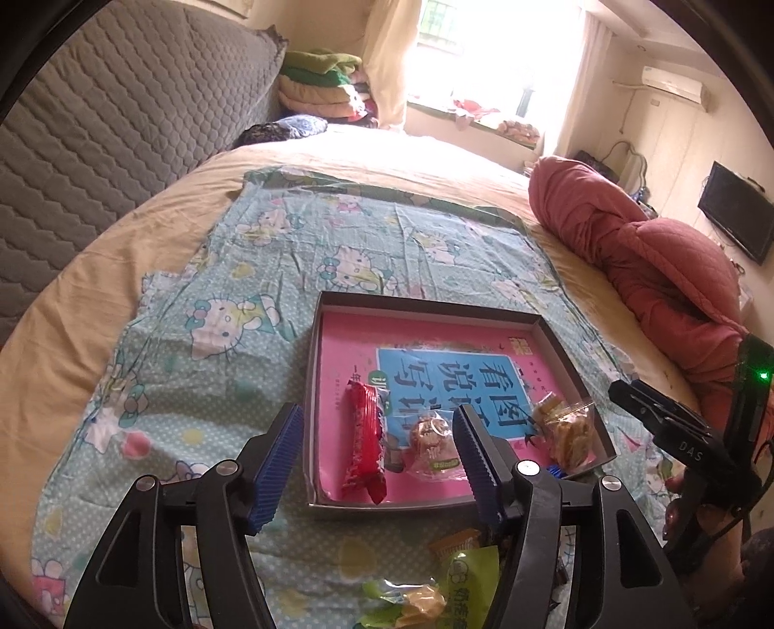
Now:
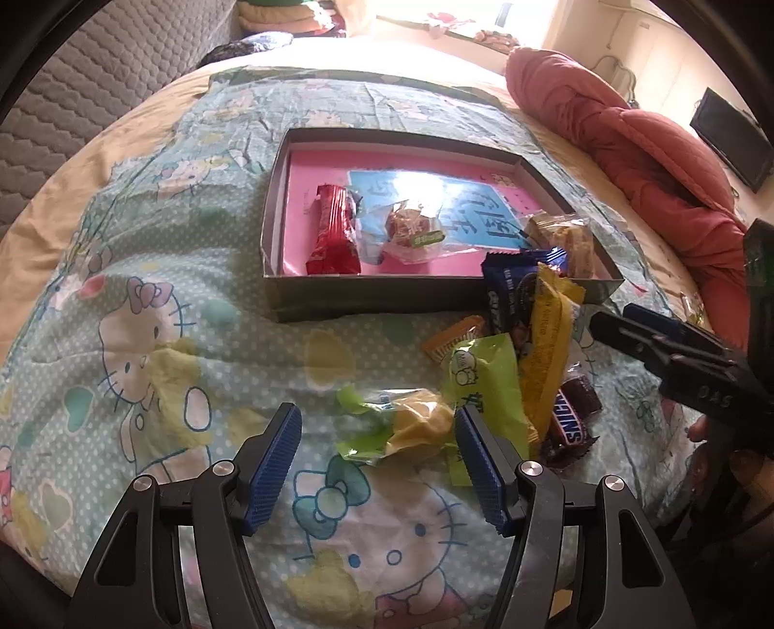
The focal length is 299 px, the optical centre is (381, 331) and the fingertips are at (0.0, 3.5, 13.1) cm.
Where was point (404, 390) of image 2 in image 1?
[411, 585]
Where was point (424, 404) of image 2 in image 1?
[425, 599]
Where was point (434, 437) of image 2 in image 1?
[430, 619]
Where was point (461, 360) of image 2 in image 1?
[457, 568]
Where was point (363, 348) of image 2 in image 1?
[383, 549]
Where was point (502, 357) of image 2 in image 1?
[488, 567]
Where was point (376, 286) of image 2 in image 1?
[399, 512]
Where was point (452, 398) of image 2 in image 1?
[446, 591]
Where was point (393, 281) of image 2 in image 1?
[412, 510]
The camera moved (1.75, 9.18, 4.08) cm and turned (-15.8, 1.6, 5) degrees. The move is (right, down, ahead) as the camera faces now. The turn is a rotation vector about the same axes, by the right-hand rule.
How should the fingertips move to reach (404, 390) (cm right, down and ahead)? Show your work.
In image 1: (411, 585)
Lens distortion: too large to triangulate
Depth ≈ 14.4 cm
Right of the camera = (x - centre x) · depth / focal length = (404 - 381) · 14.4 / 299 = 1.1 cm
Down from the camera = (y - centre y) · depth / focal length = (390 - 331) · 14.4 / 299 = 2.8 cm
From the fingertips = (right, down, depth) - fingertips = (1.1, 2.8, 14.4) - (0.0, 3.5, 13.1) = (1.1, -0.7, 1.3) cm
If I closed now, would that point be between the fingertips? maybe
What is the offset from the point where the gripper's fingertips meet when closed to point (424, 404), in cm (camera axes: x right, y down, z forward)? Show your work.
In image 1: (425, 599)
Lens distortion: too large to triangulate
Depth ≈ 13.2 cm
Right of the camera = (x - centre x) · depth / focal length = (424 - 381) · 13.2 / 299 = 1.9 cm
Down from the camera = (y - centre y) · depth / focal length = (404 - 331) · 13.2 / 299 = 3.2 cm
From the fingertips = (right, down, depth) - fingertips = (1.9, 3.2, 13.2) - (0.0, 3.5, 13.1) = (1.9, -0.3, 0.1) cm
If I closed now, would that point be between the fingertips? yes
